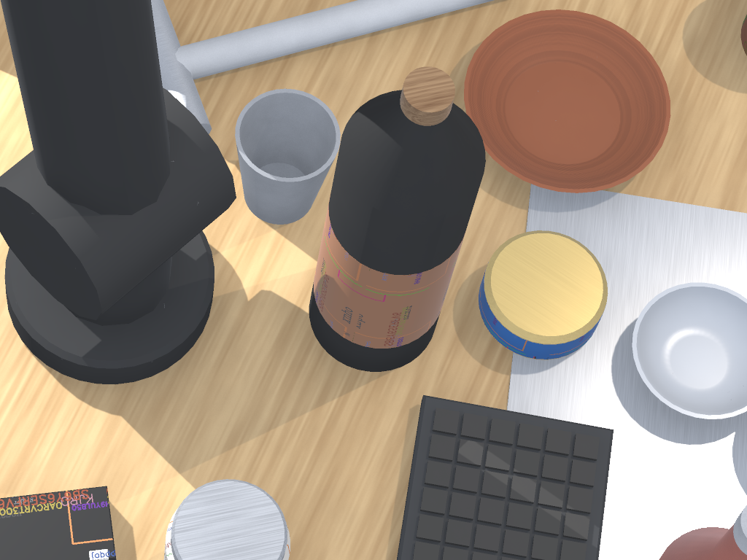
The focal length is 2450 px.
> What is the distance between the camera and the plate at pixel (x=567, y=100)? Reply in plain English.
Approximately 1.76 m.
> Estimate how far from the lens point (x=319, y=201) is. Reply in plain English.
Depth: 1.71 m.
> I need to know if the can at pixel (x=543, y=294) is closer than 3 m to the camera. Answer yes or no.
yes
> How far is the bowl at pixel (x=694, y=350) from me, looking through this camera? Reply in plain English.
1.68 m from the camera.
